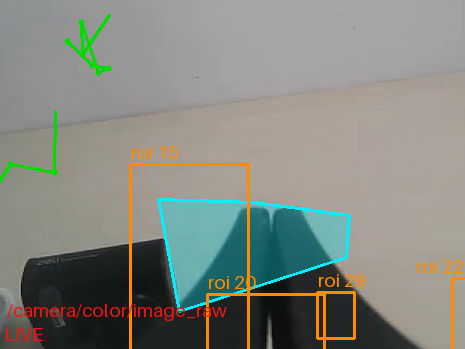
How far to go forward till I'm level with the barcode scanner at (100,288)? 19.2 cm.
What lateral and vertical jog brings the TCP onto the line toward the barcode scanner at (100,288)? Left 10.8 cm / down 17.2 cm.
